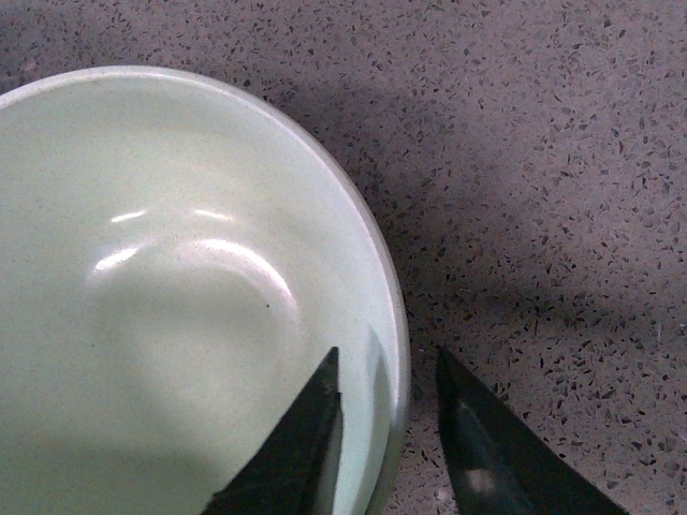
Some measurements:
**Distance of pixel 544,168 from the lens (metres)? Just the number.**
0.138

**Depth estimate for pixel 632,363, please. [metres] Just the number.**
0.126

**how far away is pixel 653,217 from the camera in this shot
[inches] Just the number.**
5.2

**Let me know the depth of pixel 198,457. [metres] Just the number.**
0.135

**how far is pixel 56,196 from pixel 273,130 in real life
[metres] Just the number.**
0.075

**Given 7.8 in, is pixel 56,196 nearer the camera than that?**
yes

